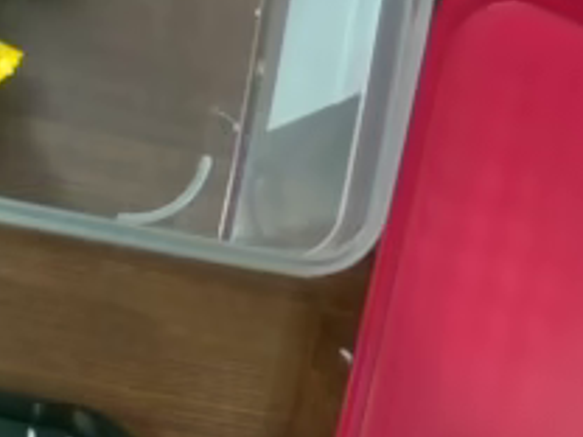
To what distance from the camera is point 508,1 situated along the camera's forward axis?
14.20 inches

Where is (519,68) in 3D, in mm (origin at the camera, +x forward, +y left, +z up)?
(360, -87, 56)

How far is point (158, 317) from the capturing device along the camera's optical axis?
0.984 ft

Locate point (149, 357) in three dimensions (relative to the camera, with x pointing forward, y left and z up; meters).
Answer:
(0.297, 0.047, -0.046)

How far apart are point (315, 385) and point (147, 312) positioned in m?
0.065

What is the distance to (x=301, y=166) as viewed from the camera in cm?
27.2

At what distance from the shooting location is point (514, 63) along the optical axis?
1.178ft

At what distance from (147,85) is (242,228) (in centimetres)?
5.7

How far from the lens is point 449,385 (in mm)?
333

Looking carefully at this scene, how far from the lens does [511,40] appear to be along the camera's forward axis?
0.360 metres

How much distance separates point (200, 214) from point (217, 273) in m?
0.021

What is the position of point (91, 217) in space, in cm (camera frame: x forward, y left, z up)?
(29.6, 6.5, 0.0)

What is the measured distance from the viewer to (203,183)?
31.1cm

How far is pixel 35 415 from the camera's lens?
278 mm

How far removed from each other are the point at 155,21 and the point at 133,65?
1.8cm

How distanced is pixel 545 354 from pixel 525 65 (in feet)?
0.365

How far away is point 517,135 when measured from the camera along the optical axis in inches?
14.01

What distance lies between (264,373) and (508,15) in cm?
16.7
